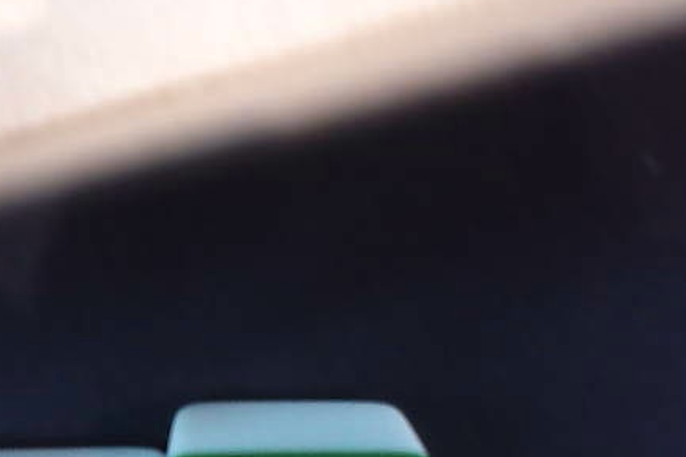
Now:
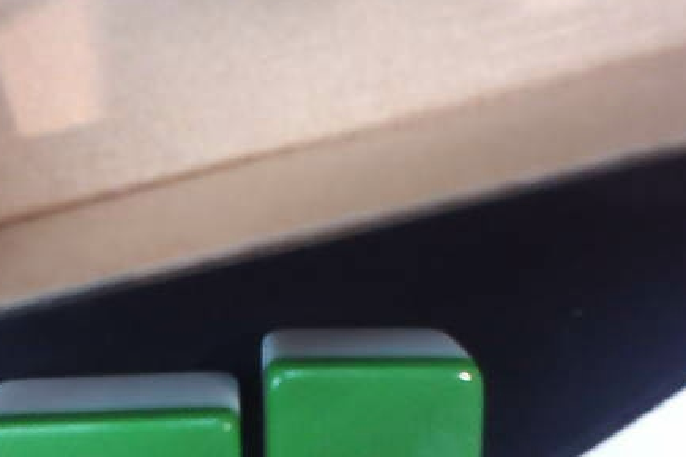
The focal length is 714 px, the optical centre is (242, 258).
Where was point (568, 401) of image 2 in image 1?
out of view
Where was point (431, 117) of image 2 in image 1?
out of view
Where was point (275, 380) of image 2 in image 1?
moved
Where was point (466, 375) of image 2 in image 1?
moved
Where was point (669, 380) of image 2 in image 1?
out of view
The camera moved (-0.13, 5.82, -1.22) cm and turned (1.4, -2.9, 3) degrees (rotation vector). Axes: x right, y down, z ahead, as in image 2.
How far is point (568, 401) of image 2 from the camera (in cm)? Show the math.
In image 1: out of view, so can't triangulate
Estimated depth ≈ 13.1 cm
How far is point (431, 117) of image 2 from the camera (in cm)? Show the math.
In image 1: out of view, so can't triangulate
Estimated depth ≈ 12.0 cm
